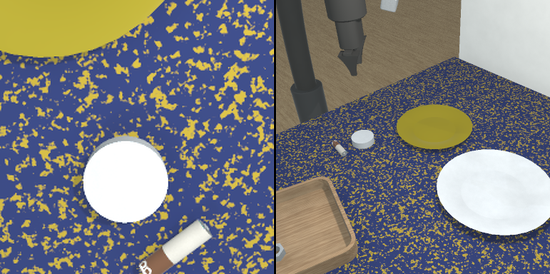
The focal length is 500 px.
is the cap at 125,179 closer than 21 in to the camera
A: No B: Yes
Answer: B
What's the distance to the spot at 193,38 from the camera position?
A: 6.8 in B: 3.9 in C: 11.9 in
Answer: C
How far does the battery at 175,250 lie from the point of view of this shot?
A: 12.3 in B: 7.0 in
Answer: A
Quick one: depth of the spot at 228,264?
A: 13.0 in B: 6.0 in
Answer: A
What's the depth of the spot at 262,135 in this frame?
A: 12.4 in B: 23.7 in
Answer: A
